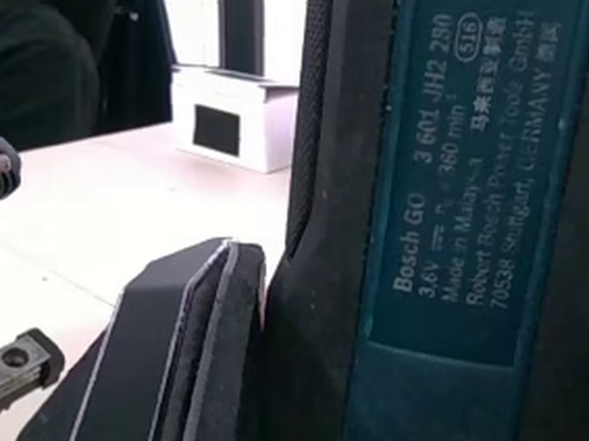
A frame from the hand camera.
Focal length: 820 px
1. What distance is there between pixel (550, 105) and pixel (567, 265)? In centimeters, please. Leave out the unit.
1.4
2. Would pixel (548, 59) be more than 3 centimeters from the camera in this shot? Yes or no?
yes
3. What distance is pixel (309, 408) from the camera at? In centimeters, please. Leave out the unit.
7.7
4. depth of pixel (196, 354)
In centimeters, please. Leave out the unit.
7.0
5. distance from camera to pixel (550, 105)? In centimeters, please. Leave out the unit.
6.4
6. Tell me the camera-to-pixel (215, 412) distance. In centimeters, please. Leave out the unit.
6.4
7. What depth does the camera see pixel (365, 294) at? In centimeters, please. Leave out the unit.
7.1
